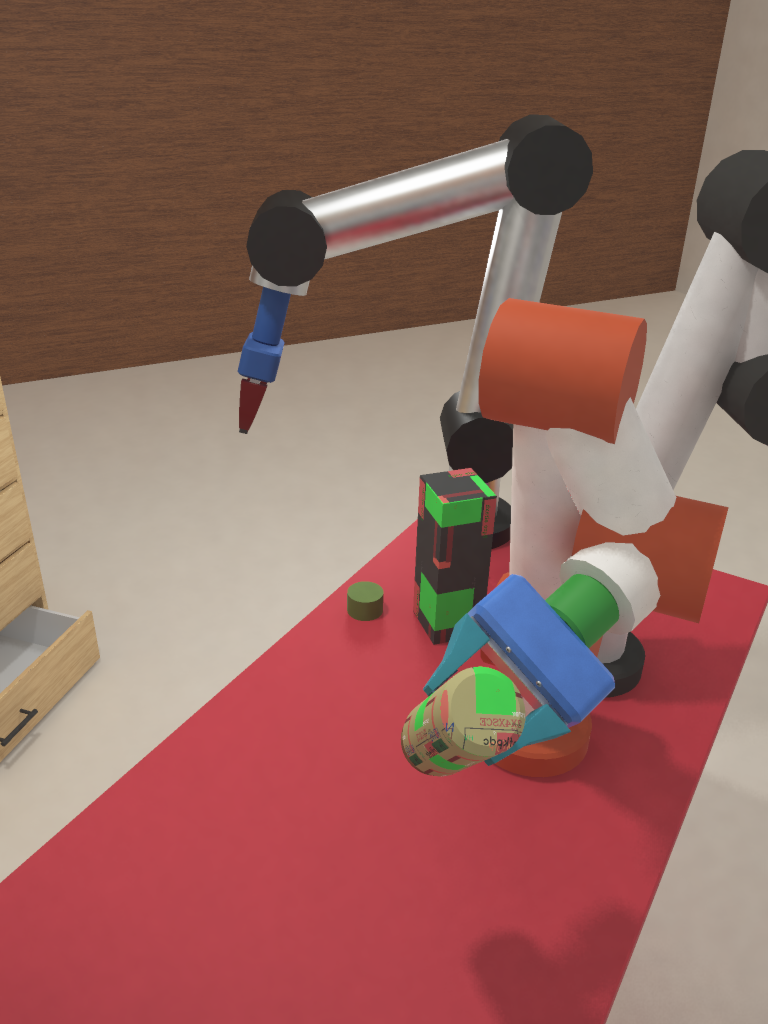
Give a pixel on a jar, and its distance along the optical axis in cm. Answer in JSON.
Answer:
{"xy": [464, 722], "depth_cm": 59.2}

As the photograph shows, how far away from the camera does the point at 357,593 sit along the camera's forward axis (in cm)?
119.8

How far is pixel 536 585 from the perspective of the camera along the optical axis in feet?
2.759

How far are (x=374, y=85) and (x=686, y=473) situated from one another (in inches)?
82.59

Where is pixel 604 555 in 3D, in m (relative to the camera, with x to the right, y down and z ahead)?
(0.178, 0.035, 0.710)

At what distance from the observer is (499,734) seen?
0.594 m

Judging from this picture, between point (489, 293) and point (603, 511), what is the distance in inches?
22.35

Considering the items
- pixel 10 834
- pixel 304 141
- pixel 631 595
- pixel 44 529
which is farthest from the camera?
pixel 304 141

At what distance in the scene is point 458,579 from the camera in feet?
3.652

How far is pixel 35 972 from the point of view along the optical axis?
2.485 feet

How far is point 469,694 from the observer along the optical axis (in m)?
0.600

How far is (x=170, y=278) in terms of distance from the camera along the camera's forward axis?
12.157ft

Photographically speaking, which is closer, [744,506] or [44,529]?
[44,529]

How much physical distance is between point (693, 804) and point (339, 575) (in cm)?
109.7

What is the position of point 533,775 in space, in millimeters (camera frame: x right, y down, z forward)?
(162, 286, 956)

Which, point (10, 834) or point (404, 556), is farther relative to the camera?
point (10, 834)

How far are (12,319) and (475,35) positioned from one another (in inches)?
90.60

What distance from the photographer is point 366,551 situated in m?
2.581
